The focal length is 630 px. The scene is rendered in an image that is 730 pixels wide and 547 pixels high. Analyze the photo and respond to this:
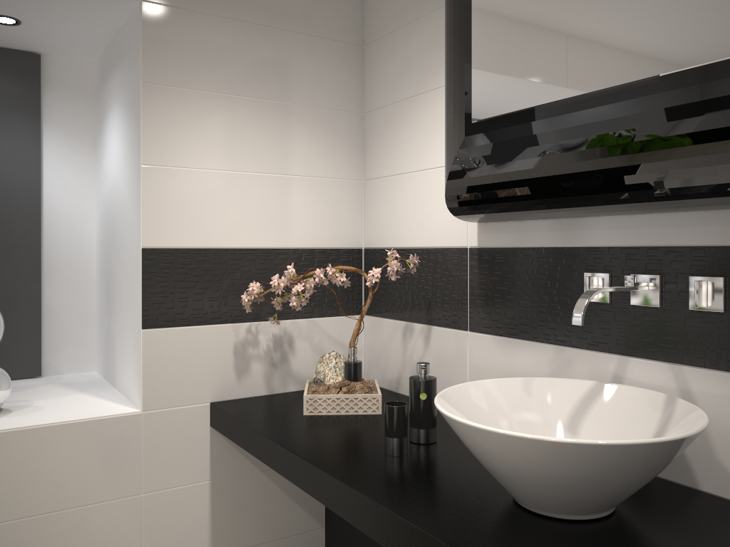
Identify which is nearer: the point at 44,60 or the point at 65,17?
the point at 65,17

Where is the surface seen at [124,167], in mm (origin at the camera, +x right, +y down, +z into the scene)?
(-898, -320, 2359)

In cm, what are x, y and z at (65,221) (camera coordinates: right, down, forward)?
(-132, -14, 279)

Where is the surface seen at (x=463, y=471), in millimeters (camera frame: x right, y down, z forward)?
(245, 542, 1567)

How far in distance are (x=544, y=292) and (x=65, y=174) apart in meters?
2.13

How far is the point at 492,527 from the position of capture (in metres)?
1.25

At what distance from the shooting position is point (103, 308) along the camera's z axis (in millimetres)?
2701

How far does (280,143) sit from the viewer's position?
242 cm

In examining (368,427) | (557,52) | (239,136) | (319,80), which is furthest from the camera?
(319,80)

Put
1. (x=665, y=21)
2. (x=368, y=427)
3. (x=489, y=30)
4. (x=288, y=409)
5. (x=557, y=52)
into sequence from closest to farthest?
(x=665, y=21) → (x=557, y=52) → (x=489, y=30) → (x=368, y=427) → (x=288, y=409)

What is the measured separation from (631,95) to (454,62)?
1.96ft

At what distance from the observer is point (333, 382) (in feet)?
7.25

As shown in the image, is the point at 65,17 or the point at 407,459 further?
the point at 65,17

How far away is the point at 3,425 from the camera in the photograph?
197 centimetres

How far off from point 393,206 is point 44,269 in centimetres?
155

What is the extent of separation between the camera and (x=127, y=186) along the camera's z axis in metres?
2.32

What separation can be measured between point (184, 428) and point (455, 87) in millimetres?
1475

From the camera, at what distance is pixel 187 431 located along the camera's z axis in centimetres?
223

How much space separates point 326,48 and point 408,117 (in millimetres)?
476

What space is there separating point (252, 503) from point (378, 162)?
55.1 inches

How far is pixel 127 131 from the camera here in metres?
2.31

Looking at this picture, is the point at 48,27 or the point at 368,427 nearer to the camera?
the point at 368,427

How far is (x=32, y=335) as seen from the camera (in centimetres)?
270
